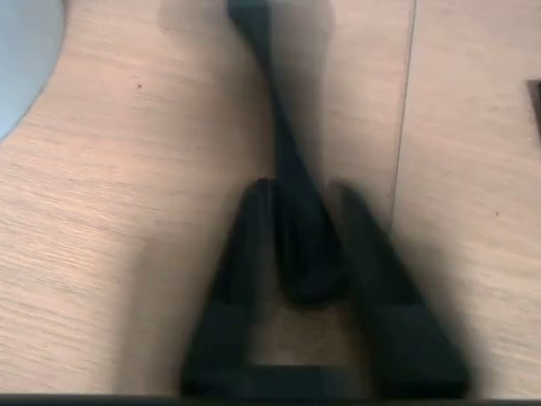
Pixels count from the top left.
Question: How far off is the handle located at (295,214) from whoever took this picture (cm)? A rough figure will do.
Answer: approximately 12 cm

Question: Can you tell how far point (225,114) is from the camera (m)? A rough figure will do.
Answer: approximately 0.15 m

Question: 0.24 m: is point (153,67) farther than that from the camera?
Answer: no

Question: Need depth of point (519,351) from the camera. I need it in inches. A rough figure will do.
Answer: approximately 5 in

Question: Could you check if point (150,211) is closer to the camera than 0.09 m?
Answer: no

